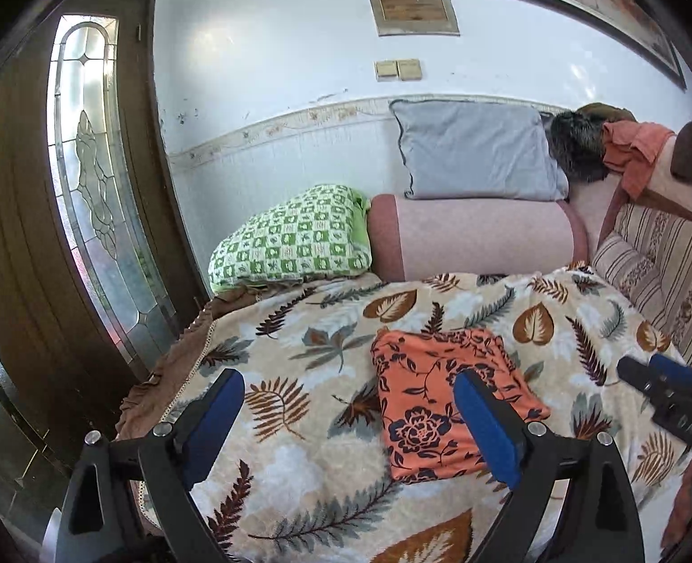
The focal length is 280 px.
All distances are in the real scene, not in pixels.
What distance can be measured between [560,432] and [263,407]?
50.1 cm

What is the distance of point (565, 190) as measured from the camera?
0.774m

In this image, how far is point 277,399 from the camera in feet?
1.451

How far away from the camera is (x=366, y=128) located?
923mm

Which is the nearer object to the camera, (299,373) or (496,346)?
(496,346)

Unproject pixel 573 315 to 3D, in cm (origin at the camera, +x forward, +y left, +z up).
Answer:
(50.0, -56.0, -7.4)

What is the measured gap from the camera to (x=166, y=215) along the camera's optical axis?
99.8 cm

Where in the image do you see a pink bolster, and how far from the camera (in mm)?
[474, 238], 764 mm

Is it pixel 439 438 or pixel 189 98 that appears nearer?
pixel 439 438

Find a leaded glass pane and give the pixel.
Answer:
[84, 175]

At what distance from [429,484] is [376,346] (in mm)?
269

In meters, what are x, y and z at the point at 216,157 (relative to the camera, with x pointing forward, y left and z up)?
(1.030, 0.568, 0.553)

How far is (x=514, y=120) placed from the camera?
724 millimetres

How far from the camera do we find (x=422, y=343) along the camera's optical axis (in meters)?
0.462

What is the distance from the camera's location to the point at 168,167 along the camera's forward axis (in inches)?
38.26

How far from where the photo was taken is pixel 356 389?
0.452 metres

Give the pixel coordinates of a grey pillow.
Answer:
(474, 153)

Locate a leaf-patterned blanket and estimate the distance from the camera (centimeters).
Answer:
(304, 462), 32.1 centimeters

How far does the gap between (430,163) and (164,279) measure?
113.1cm

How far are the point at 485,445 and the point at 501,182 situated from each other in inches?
37.22

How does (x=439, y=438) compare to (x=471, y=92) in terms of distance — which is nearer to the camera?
(x=439, y=438)

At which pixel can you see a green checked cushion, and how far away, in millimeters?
(290, 238), 775 millimeters
